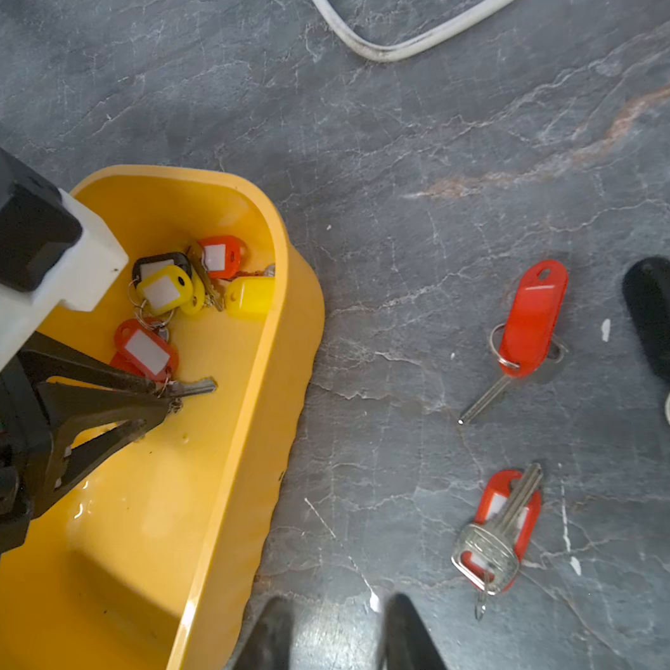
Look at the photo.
Since the round-headed black-tagged key seen at x=664, y=310 won't move, the red-tagged key seen at x=529, y=324 must go to the right in the image to meet it.
To place the round-headed black-tagged key seen at x=664, y=310 at the red tag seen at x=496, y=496, the robot would have to move it horizontally to the left in the image.
Along the image's vertical axis, the round-headed black-tagged key seen at x=664, y=310 is displaced from the red tag in this direction: up.
The vertical direction in the picture that takes the red-tagged key seen at x=529, y=324 to the red tag is down.
